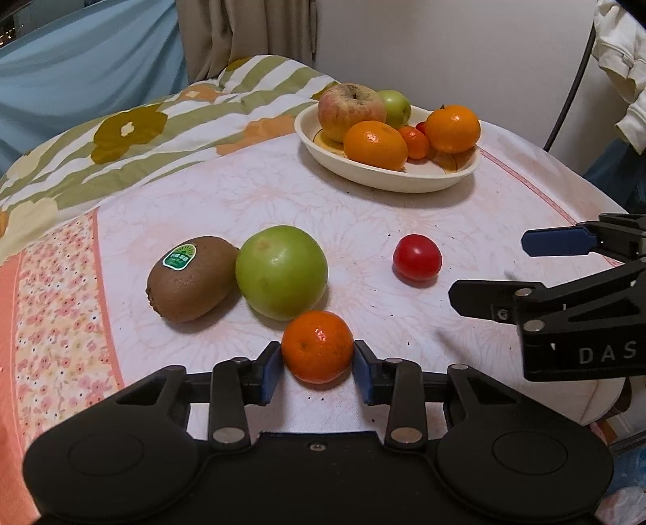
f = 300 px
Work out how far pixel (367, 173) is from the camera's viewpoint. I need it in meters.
0.233 meters or so.

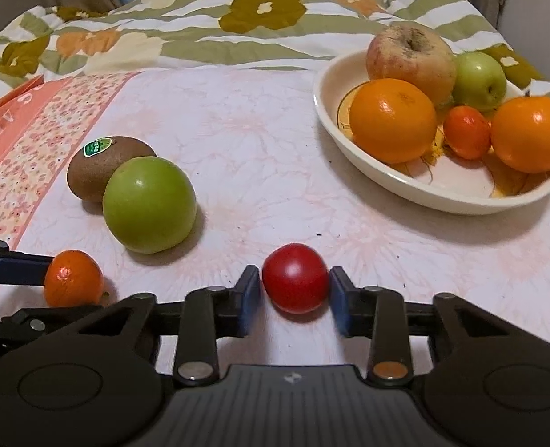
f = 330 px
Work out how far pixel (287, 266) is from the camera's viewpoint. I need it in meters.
0.136 meters or so.

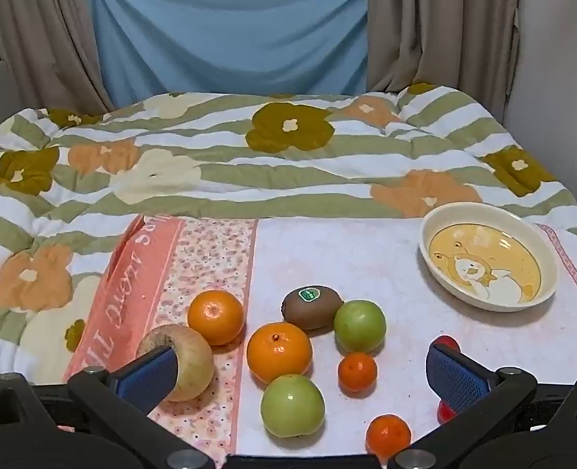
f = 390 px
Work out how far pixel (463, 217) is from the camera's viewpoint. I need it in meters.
0.523 meters or so.

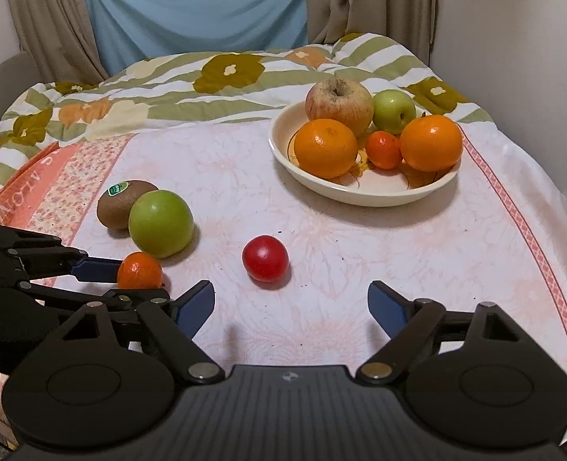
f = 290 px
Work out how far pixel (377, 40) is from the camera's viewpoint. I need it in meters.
0.935 meters or so.

